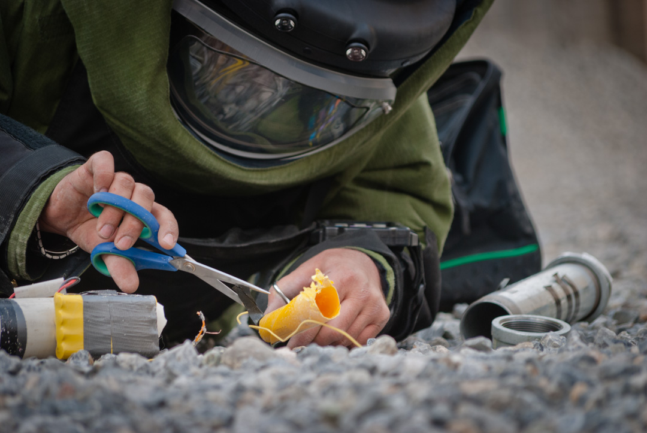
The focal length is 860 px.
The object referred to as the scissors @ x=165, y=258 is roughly 20.1cm long.
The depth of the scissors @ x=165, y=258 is 85.0cm.
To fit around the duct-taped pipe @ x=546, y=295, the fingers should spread 5.9cm.
